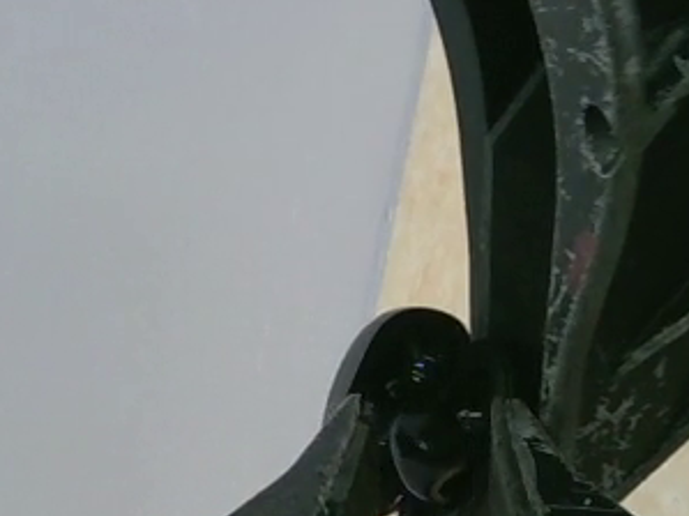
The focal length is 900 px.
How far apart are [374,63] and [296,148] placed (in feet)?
0.359

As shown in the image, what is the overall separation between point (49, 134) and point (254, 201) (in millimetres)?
162

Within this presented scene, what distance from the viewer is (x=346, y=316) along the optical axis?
0.771 m

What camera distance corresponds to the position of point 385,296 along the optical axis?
759mm

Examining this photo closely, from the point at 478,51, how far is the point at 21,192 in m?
0.596

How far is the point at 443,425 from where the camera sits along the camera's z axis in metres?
0.159

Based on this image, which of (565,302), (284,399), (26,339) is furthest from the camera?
(284,399)

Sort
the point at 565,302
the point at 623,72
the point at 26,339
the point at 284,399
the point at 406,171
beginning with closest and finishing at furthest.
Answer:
the point at 623,72
the point at 565,302
the point at 26,339
the point at 284,399
the point at 406,171

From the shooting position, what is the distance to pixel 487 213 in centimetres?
15.6

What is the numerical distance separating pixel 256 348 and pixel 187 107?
200mm

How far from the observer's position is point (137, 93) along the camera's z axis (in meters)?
0.721

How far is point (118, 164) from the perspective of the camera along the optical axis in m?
0.712

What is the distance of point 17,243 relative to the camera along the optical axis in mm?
678

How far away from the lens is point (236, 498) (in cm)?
72.1

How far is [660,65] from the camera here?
0.105 m

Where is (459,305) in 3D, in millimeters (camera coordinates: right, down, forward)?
(82, 34, 633)

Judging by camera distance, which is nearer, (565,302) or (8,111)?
(565,302)

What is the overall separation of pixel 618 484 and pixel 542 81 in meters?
0.071

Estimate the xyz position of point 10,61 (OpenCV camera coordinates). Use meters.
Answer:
(-0.241, -0.142, 0.688)

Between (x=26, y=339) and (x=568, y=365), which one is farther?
(x=26, y=339)

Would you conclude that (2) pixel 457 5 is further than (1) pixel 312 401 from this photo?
No

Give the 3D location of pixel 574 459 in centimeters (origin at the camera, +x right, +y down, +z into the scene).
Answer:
(3.9, 3.4, 14.7)

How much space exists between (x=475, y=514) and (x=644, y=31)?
3.53 inches
